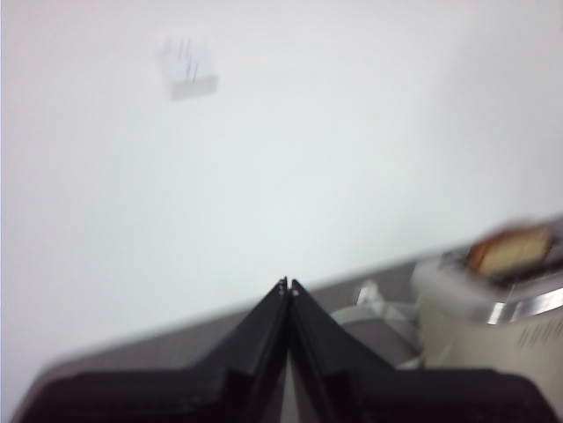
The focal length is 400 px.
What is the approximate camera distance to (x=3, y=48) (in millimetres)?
627

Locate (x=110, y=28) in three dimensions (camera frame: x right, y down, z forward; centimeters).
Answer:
(-29.1, -30.1, 65.9)

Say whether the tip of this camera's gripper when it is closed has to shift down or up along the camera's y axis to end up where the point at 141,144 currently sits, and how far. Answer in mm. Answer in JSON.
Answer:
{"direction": "up", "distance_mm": 148}

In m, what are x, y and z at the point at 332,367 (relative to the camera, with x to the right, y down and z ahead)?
(0.009, 0.030, 0.078)

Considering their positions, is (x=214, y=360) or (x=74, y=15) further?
(x=74, y=15)

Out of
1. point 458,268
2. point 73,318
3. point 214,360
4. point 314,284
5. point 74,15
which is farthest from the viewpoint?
point 314,284

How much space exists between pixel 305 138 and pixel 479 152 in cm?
40.9

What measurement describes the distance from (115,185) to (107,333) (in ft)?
0.975

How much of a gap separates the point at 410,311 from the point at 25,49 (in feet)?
2.556

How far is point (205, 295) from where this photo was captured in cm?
81.9

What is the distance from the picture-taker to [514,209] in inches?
37.93

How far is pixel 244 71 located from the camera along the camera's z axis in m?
0.729

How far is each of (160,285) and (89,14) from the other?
19.31 inches

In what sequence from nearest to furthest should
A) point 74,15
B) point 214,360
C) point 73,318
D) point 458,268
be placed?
point 214,360, point 458,268, point 74,15, point 73,318

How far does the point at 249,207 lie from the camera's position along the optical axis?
0.795 meters

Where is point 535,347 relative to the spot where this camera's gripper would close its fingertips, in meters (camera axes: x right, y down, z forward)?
(0.249, 0.110, 0.271)

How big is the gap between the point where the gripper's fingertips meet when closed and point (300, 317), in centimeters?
3.1

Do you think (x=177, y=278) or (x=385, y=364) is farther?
(x=177, y=278)

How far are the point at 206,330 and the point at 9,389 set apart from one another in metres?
0.374

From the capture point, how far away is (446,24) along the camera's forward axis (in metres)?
0.804

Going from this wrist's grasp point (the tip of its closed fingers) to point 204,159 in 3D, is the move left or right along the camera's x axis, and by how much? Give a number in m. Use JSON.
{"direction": "left", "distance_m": 0.156}

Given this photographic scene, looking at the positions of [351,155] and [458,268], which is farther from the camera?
[351,155]

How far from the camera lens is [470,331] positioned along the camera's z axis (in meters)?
0.410

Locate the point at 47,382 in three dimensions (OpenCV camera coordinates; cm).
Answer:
(-43.8, 30.9, 72.9)

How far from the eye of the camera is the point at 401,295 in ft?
2.574

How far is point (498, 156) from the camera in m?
0.914

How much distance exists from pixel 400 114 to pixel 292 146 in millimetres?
239
